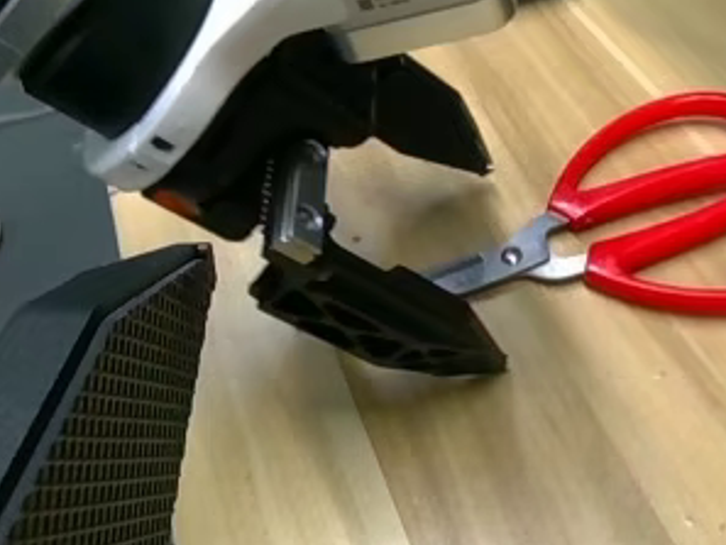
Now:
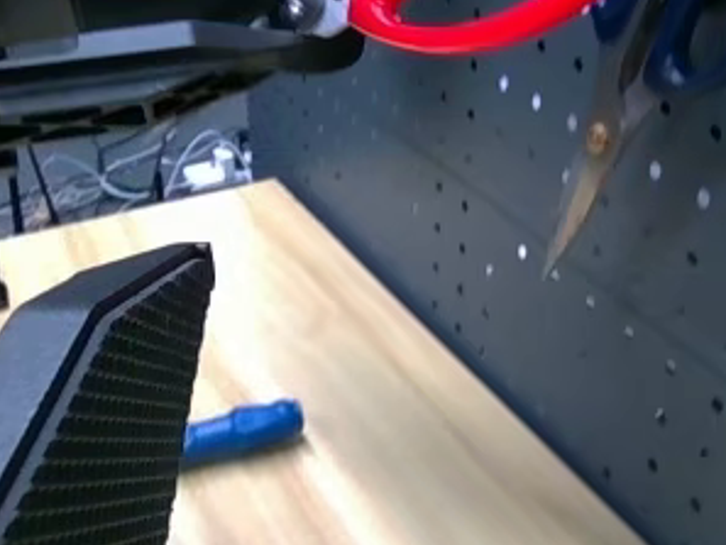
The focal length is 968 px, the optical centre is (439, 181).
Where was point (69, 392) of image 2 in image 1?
on the gripper
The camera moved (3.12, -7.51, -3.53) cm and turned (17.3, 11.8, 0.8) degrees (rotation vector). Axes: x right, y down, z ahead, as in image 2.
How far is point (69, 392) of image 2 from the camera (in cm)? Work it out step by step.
Same point in image 1: it moves with the camera, so can't triangulate
Depth ≈ 7.0 cm
